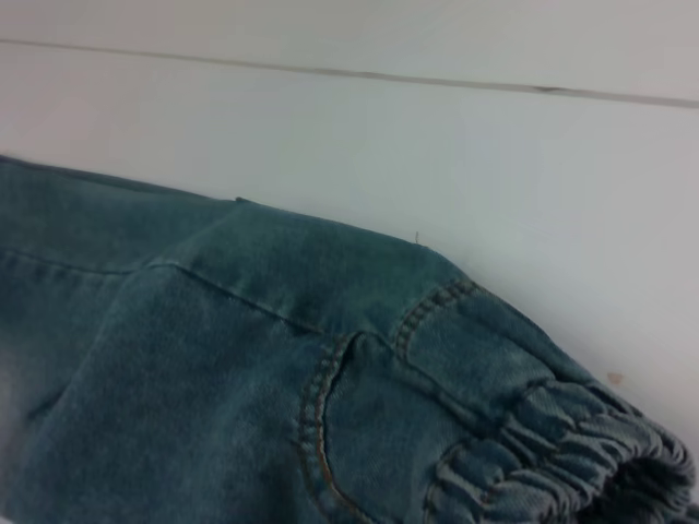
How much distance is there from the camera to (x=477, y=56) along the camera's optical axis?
37.2cm

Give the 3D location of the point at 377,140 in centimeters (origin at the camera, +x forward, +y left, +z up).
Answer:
(36.2, -1.1, 6.8)

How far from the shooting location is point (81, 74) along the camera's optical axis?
20.12 inches

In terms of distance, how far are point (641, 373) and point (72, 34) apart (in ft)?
1.685

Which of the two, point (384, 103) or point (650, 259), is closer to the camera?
point (650, 259)

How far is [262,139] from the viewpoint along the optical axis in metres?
0.395

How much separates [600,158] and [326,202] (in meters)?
0.136

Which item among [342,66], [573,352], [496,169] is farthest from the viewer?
[342,66]

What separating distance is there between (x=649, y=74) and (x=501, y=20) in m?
0.096

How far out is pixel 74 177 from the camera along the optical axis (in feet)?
1.386

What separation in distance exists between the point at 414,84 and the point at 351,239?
117mm

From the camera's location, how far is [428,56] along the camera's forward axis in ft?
1.270

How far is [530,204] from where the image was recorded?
0.304 m

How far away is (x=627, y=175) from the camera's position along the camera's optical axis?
11.66 inches

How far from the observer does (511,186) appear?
0.314m

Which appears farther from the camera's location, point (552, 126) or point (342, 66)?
point (342, 66)

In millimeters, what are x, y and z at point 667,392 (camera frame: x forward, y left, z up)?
(239, -111, -46)
